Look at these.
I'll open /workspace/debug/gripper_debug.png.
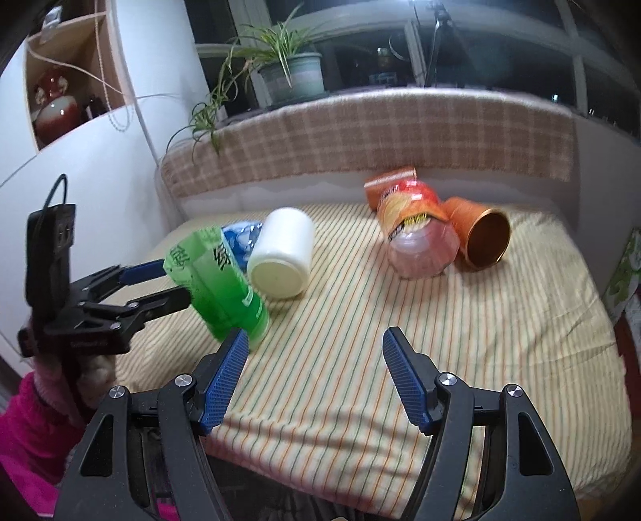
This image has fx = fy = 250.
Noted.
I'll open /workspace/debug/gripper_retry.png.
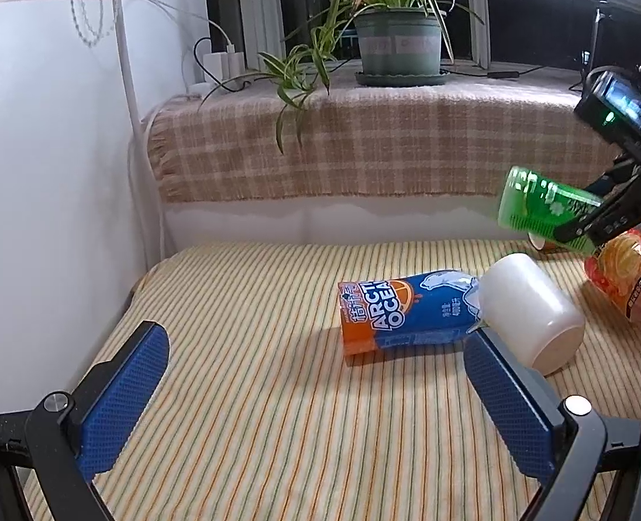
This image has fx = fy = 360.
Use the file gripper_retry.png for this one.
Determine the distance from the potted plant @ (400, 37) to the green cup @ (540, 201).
30.8 centimeters
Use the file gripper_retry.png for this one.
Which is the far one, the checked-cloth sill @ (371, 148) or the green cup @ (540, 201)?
the checked-cloth sill
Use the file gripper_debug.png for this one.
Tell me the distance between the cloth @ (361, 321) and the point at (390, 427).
Close to 11.2 centimeters.
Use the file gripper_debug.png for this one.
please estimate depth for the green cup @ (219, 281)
19.1 centimeters from the camera.
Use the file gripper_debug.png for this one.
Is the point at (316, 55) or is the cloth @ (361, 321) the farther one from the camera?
The farther one is the point at (316, 55).
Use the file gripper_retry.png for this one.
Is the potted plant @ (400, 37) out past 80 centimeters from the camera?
no
